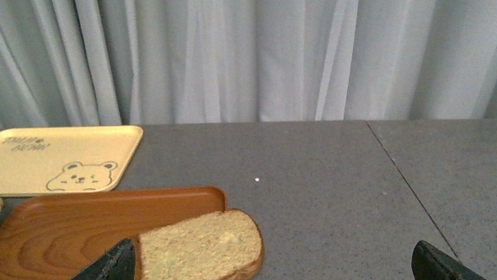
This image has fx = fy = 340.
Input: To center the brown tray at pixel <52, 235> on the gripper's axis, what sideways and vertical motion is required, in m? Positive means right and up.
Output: -0.269, -0.225
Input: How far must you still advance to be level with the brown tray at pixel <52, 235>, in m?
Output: 0.269
